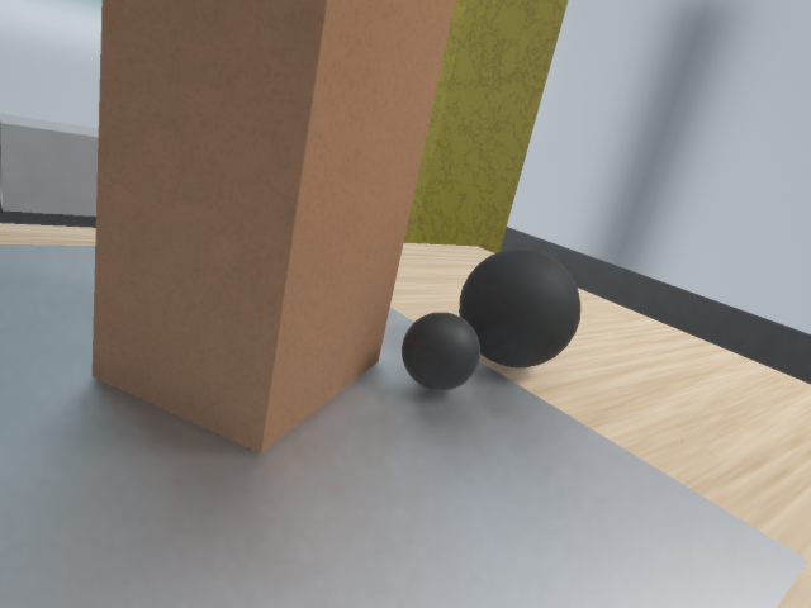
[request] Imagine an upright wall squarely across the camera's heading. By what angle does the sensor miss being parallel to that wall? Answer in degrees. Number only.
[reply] 18
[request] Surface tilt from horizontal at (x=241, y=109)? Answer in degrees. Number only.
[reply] 90
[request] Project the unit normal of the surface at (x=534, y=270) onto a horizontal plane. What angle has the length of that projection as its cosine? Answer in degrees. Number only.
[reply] 54
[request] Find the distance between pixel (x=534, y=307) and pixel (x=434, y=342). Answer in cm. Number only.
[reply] 6.1
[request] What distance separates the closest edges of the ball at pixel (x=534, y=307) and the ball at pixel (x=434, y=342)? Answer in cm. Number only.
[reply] 1.6
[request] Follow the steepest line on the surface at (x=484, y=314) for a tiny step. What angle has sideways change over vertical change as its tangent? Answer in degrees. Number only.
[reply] 0
